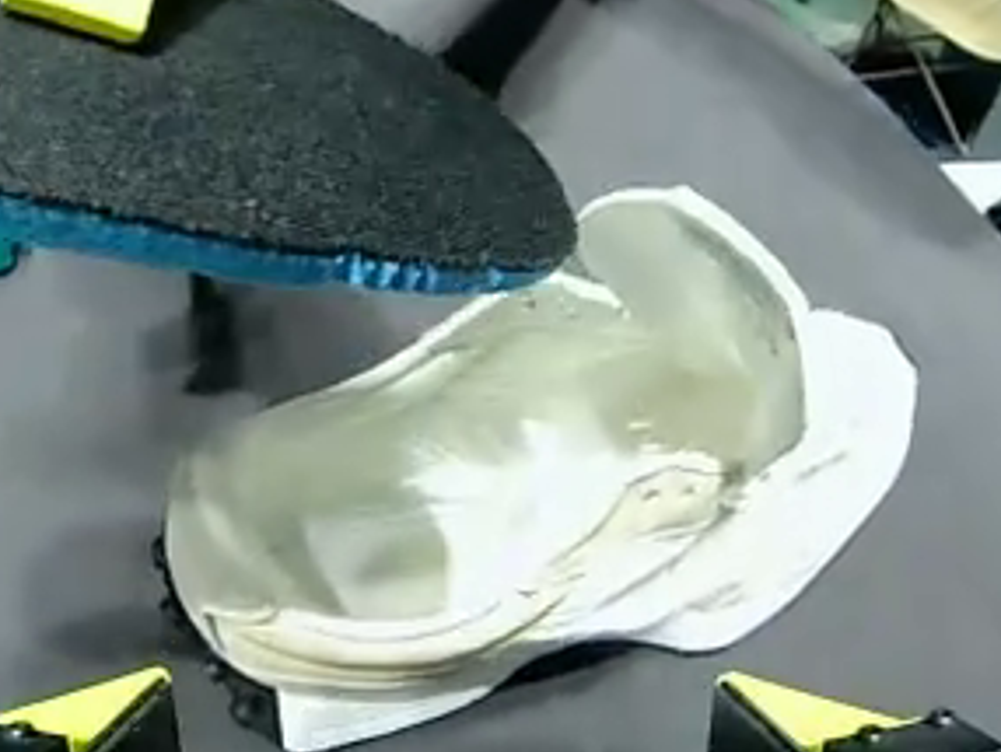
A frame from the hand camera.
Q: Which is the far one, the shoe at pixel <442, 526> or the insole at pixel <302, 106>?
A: the shoe
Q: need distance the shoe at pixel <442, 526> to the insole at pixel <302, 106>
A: around 13.4 cm
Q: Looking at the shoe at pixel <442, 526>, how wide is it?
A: around 11.1 cm
